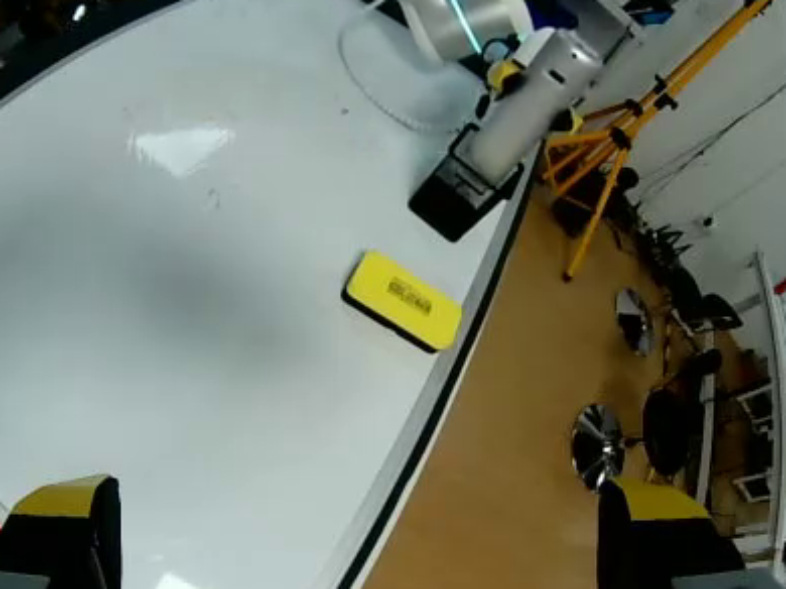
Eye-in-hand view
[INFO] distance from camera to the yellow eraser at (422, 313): 38.6cm
